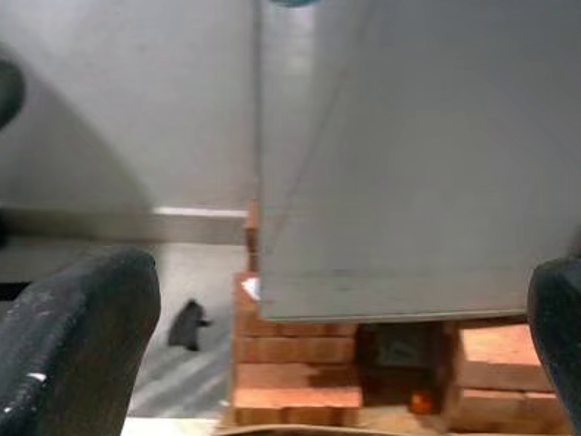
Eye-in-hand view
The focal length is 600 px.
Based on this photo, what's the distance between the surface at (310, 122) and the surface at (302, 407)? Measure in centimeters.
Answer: 47.0 cm
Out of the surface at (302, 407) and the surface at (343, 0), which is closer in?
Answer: the surface at (343, 0)
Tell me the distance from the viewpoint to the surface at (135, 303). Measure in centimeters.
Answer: 9.3 cm
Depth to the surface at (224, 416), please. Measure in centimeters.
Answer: 97.3 cm
